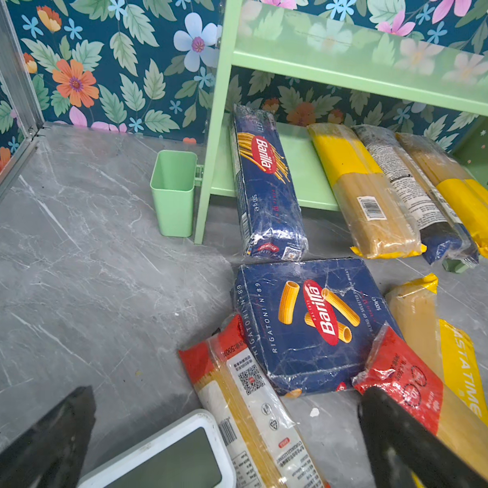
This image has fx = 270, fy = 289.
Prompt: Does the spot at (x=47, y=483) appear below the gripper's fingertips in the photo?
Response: yes

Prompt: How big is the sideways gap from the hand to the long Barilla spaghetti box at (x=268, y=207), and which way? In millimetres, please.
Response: 45 mm right

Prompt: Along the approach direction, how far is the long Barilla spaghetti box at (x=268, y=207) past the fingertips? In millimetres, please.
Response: 220 mm

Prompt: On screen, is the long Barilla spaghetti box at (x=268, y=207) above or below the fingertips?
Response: above

